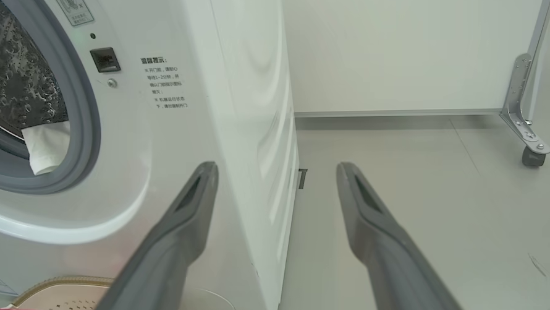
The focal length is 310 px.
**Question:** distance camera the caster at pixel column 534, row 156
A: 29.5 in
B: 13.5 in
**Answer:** A: 29.5 in

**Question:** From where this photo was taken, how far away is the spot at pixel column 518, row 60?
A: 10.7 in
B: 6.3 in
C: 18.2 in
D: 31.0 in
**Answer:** D: 31.0 in

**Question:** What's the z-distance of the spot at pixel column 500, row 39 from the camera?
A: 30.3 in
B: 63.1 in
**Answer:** A: 30.3 in

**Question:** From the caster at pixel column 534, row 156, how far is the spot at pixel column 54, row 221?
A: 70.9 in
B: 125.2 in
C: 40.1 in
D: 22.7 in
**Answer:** C: 40.1 in

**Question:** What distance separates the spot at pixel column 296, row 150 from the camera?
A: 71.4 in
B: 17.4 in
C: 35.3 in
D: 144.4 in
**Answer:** C: 35.3 in

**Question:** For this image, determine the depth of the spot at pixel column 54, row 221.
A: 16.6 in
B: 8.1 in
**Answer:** A: 16.6 in

